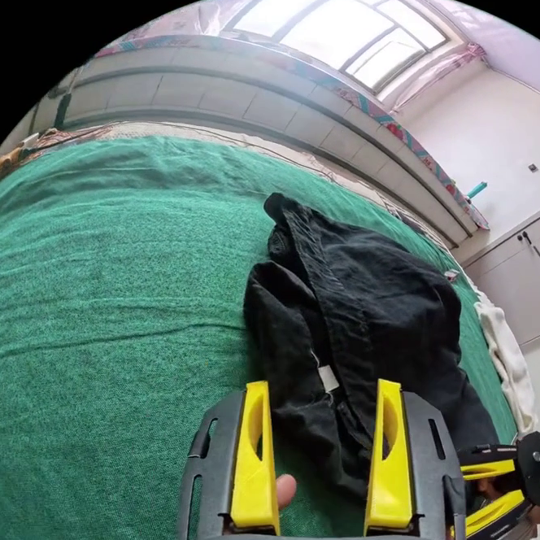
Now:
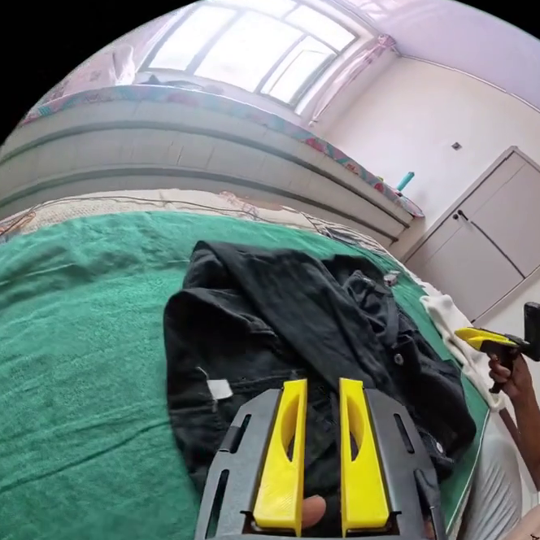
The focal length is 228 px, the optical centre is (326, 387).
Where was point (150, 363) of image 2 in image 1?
[219, 265]
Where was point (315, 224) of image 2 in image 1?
[387, 204]
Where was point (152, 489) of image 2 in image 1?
[188, 389]
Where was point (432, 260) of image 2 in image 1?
[489, 274]
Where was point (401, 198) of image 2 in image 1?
[469, 205]
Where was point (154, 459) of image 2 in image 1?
[200, 358]
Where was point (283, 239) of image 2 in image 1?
[358, 206]
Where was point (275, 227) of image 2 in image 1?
[351, 193]
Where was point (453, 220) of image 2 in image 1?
[516, 241]
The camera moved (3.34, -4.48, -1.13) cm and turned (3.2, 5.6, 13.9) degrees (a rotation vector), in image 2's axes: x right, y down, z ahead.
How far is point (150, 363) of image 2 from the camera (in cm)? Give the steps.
Same point in image 1: (219, 265)
Lens distortion: too large to triangulate
Depth by eye ≈ 17.2 cm
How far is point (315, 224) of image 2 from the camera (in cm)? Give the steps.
Same point in image 1: (387, 204)
Lens distortion: too large to triangulate
Depth by eye ≈ 64.2 cm
